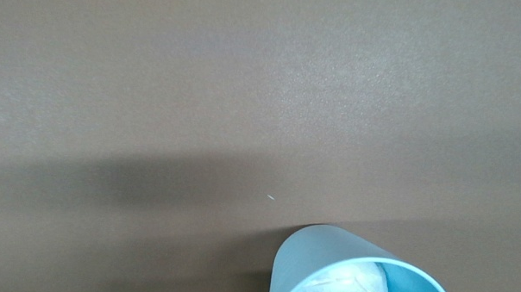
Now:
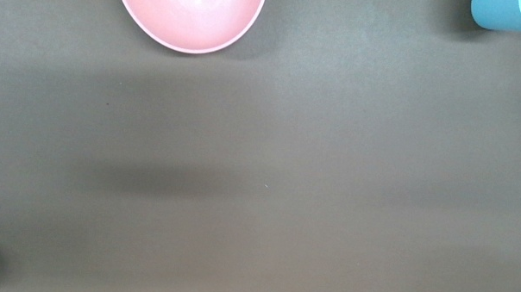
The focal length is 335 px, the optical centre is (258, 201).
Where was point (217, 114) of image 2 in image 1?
[141, 53]
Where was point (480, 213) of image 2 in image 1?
out of view
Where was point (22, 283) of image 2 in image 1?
out of view
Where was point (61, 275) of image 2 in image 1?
out of view
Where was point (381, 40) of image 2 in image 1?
out of view
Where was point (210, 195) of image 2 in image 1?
[150, 233]
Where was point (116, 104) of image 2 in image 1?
out of view
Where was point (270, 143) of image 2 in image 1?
[261, 104]
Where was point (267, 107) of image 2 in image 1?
[245, 24]
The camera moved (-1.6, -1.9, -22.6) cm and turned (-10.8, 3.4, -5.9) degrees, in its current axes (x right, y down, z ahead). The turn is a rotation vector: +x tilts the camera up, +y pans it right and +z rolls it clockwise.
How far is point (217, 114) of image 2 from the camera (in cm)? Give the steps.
Same point in image 1: (141, 53)
Lens distortion: small
Corrected for the turn = (141, 53) rotated by (10.8, -3.4, 5.9) degrees = (125, -50)
Disparity in y = -50 - 114 = -164 px
Pixels from centre = -50 - 201 = -251 px
Depth = (focal length * move down - pixels from centre * move ahead) / disparity = (335 * (-1.9) - (-251) * (-22.6)) / (-164) = (-636.5 - 5672.6) / (-164) = -6309.1 / (-164) = 38.5 cm
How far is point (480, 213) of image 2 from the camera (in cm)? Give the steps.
Same point in image 1: out of view, so can't triangulate
Depth by eye ~ 44.5 cm
